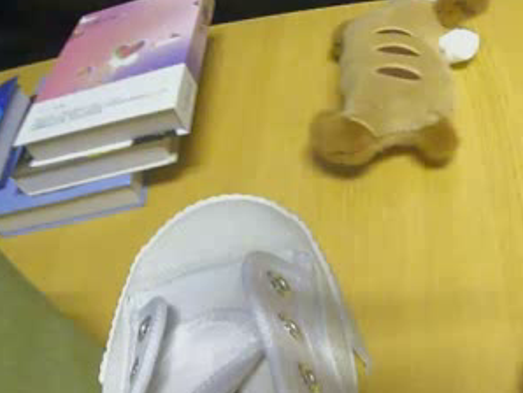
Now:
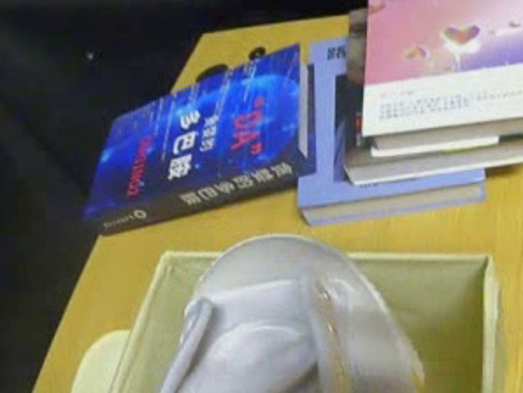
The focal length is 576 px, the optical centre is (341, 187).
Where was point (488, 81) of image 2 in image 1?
[127, 88]
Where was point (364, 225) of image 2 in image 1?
[44, 234]
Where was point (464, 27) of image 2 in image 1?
[133, 42]
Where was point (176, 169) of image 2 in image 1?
out of view
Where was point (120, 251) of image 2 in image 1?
out of view
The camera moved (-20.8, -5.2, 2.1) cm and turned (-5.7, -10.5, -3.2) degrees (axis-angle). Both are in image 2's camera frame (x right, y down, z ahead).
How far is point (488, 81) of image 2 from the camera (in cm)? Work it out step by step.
In image 1: (127, 88)
Lens distortion: too large to triangulate
Depth ≈ 44.9 cm
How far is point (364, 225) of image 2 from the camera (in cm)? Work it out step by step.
In image 1: (44, 234)
Lens distortion: too large to triangulate
Depth ≈ 50.6 cm
